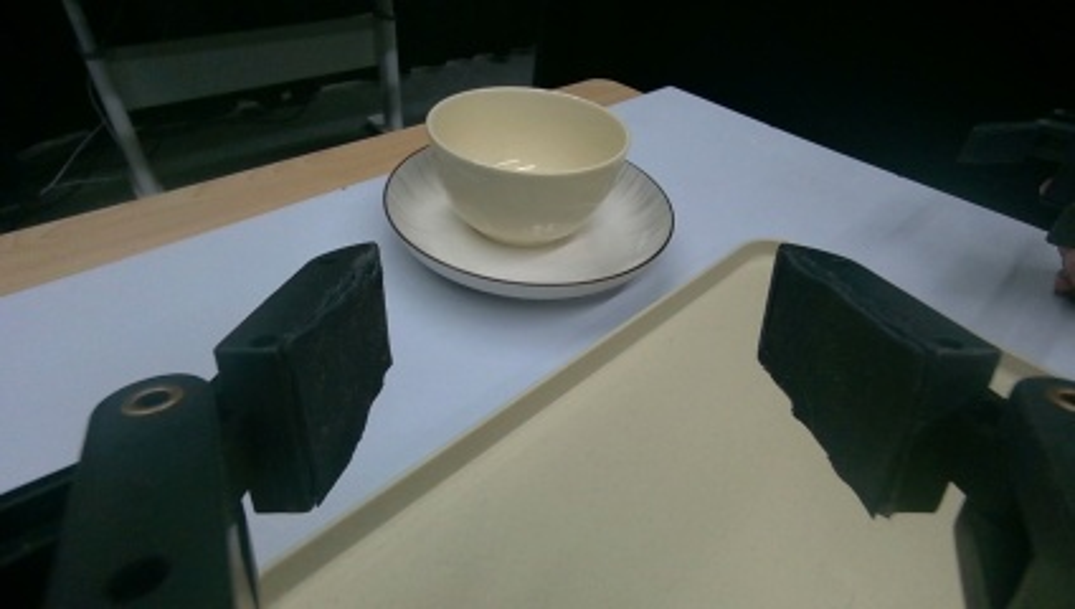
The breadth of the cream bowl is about 104 mm.
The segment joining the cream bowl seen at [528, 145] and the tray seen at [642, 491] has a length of 249 mm.
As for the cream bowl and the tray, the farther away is the cream bowl.
